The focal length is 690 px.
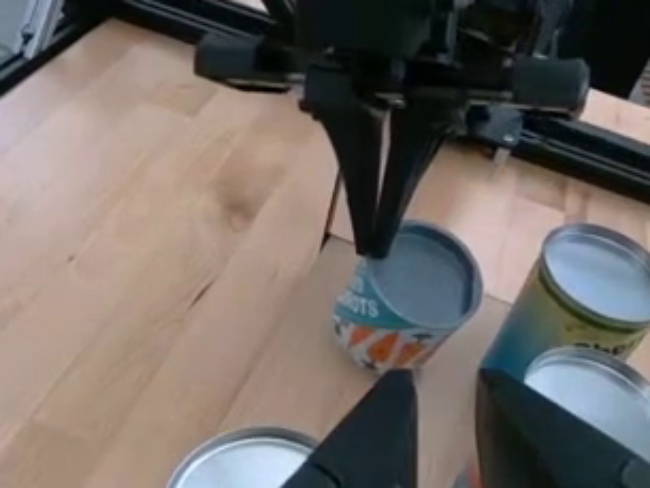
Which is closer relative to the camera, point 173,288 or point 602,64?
point 173,288

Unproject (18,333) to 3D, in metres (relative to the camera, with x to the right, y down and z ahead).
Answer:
(-0.178, 0.053, 0.417)

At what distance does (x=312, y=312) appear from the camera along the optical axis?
18.03 inches

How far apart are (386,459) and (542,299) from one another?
0.277 meters

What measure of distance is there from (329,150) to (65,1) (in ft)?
0.919

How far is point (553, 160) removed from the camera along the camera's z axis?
644mm

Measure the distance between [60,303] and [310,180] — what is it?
0.218 m

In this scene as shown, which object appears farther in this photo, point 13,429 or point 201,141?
point 201,141

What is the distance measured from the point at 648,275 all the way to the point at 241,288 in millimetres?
258

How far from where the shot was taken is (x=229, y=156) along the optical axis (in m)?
0.573

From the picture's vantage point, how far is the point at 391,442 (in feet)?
0.249

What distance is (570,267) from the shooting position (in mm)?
330

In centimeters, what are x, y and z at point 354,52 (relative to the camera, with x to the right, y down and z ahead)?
(1.3, -8.0, 29.6)

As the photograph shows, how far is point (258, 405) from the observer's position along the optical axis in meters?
0.396

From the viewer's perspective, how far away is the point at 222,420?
39.0cm

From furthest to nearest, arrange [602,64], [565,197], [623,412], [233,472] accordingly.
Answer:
[602,64], [565,197], [623,412], [233,472]

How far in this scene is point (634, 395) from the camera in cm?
27.0

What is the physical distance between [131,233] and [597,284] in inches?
12.39

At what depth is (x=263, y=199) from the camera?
0.542 m

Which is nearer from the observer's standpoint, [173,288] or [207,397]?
[207,397]

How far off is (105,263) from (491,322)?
0.858 feet

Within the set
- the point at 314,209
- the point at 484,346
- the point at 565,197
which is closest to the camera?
the point at 484,346

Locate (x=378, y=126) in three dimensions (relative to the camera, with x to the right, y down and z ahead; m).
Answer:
(0.026, -0.055, 0.330)
